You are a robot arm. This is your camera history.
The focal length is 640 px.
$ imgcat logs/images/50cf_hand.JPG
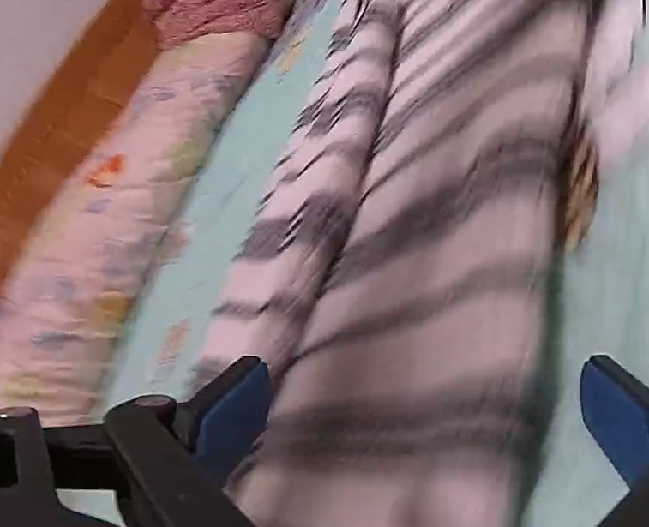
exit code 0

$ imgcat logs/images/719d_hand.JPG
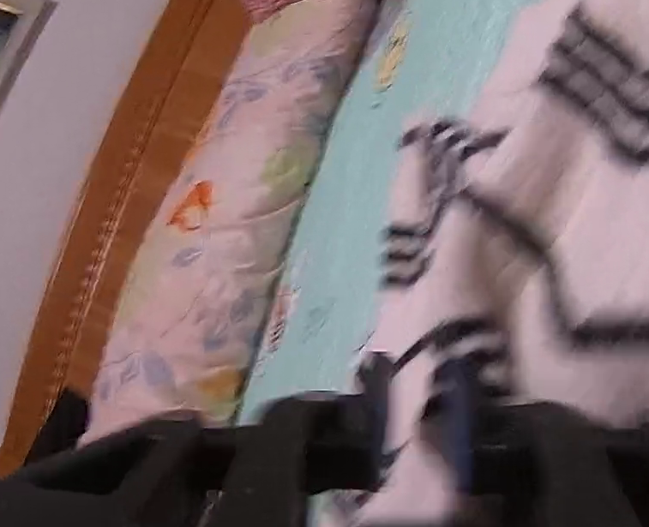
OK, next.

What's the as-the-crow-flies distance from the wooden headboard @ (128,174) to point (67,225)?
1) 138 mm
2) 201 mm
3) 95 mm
2
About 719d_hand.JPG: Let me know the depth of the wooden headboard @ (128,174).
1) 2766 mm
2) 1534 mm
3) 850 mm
2
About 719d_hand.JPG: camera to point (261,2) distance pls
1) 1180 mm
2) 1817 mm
1
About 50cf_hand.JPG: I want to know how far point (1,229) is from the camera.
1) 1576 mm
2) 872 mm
1
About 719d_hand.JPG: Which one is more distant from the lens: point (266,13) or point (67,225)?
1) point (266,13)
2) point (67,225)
2
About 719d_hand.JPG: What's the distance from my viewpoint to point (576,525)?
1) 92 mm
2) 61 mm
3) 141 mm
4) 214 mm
2
